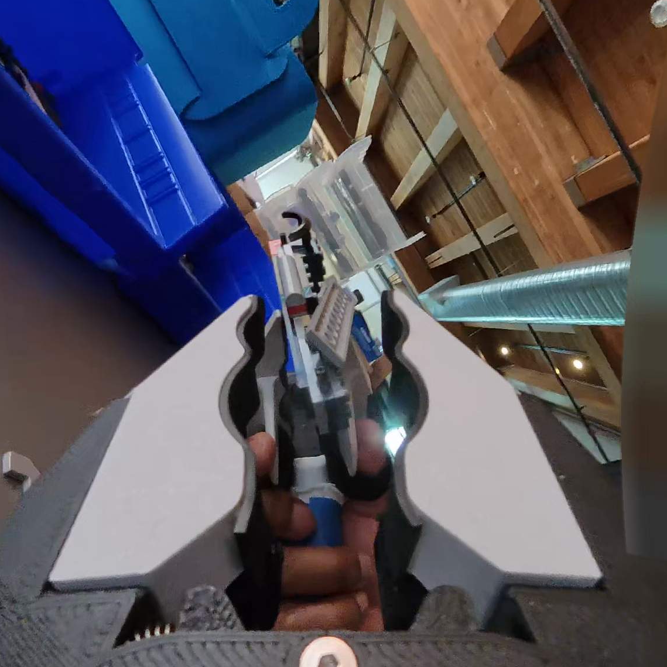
In this image, pixel (533, 49) is behind pixel (10, 567) by roughly 11.9 ft.
In this image, pixel (498, 65) is behind pixel (571, 51) by roughly 3.5 ft.
In this image, pixel (587, 55) is behind pixel (346, 308) by roughly 10.2 ft.
Seen from the camera, pixel (526, 185) lies at a depth of 12.5 ft.
The distance separating pixel (498, 65) and pixel (571, 51) is roughly 3.9 ft.
The distance separating pixel (10, 567) and pixel (533, 49) is roughly 14.8 ft.
The vector from pixel (346, 308) to pixel (587, 55) has a length of 13.2 ft.
